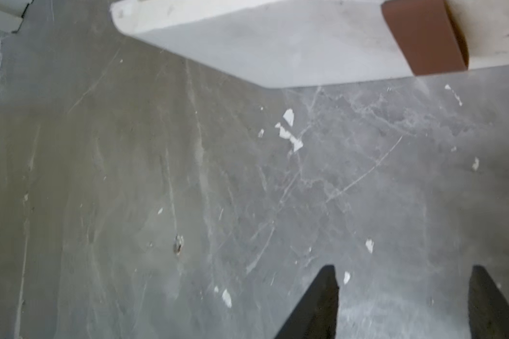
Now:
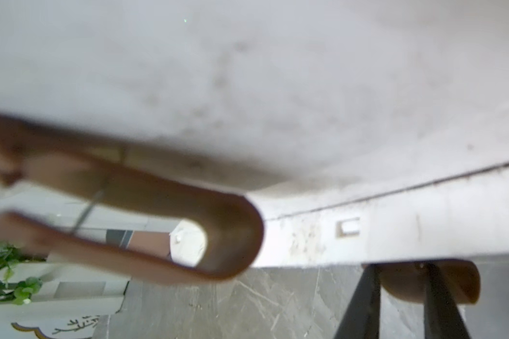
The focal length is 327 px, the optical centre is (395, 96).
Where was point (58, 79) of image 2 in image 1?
out of view
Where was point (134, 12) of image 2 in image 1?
out of view
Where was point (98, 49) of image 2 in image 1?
out of view
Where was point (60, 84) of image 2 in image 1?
out of view
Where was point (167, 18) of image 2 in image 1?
out of view
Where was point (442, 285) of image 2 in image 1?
on the gripper
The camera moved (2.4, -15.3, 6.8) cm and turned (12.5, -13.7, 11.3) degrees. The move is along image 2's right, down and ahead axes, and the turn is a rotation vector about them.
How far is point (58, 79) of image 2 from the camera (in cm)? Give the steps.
Same point in image 1: out of view, so can't triangulate
Depth ≈ 4.8 cm
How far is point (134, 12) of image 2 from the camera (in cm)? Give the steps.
Same point in image 1: out of view, so can't triangulate
Depth ≈ 4.3 cm
